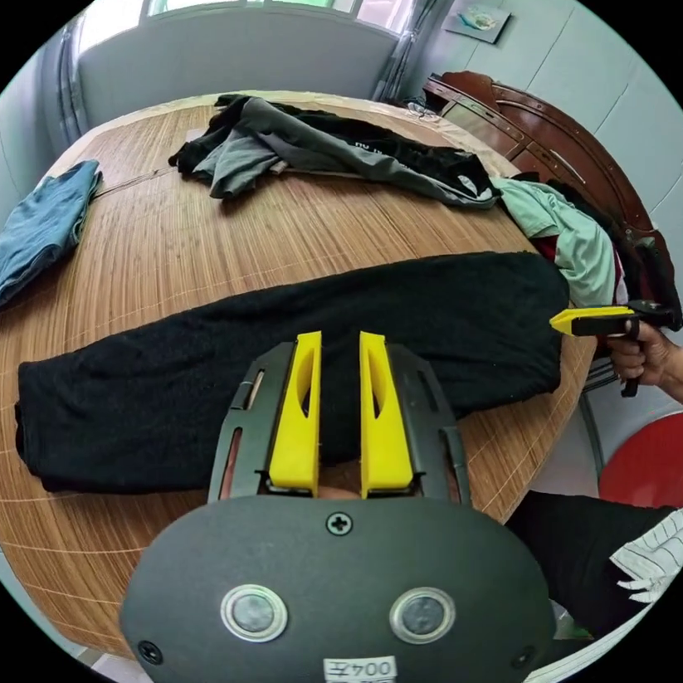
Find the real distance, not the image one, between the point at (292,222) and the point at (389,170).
About 31.1 centimeters.
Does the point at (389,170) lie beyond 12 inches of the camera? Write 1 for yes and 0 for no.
1
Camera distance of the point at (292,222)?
I'd say 36.3 centimeters.
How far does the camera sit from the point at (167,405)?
Approximately 18.4 centimeters.
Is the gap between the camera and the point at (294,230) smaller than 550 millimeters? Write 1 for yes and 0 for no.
1
